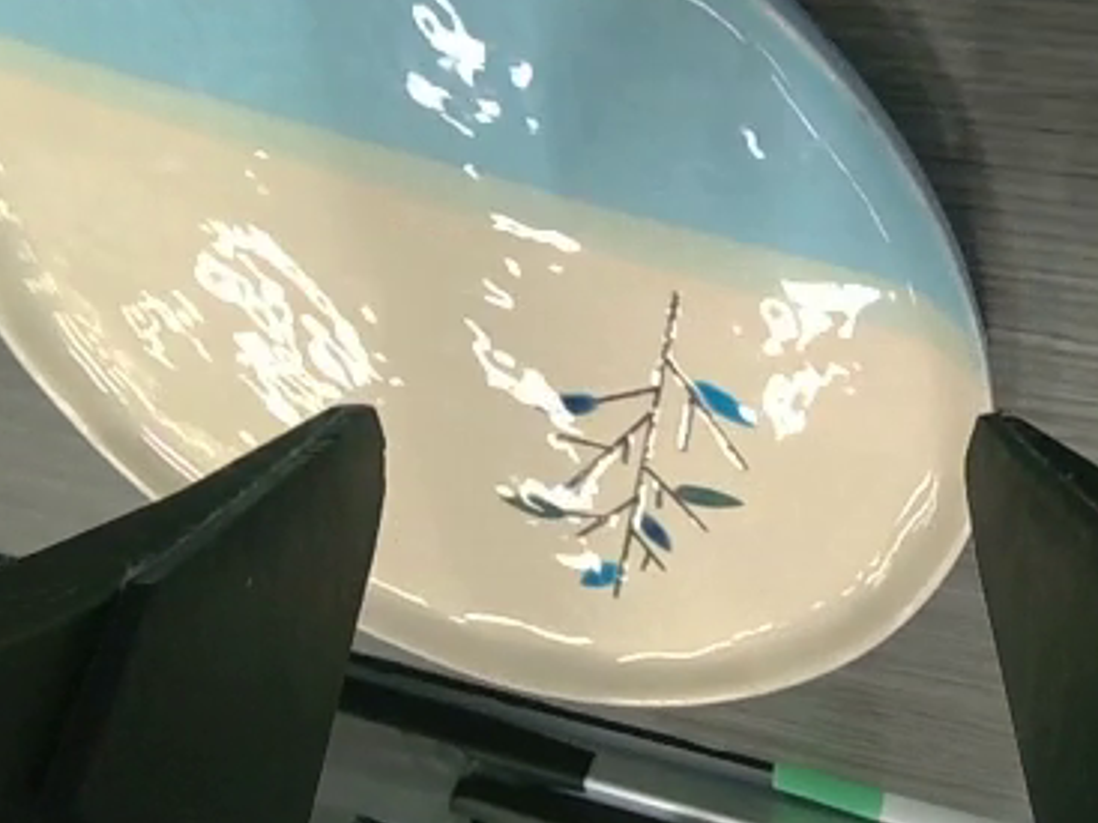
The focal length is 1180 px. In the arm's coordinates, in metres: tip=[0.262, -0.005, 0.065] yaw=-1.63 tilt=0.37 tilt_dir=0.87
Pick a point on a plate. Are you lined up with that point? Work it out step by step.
Plate: at (318, 88)
Where the gripper would land: (763, 233)
Error right in the image ~ -0.077 m
Error up in the image ~ 0.012 m
Image right, in the arm's axes = (cos(yaw), sin(yaw)) = (cos(-1.63), sin(-1.63)) = (-0.059, -0.998)
Image up, in the arm's axes = (-sin(yaw), cos(yaw)) = (0.998, -0.059)
Move = error right * image right + error up * image up = -0.077 * (-0.059, -0.998) + 0.012 * (0.998, -0.059) = (0.017, 0.076) m
Target = tip + move = (0.262, -0.005) + (0.017, 0.076) = (0.279, 0.071) m
Length of the move = sqrt(0.017**2 + 0.076**2) = 0.078 m
Lined up (within 0.02 m)? 0.078 >= 0.02, so no
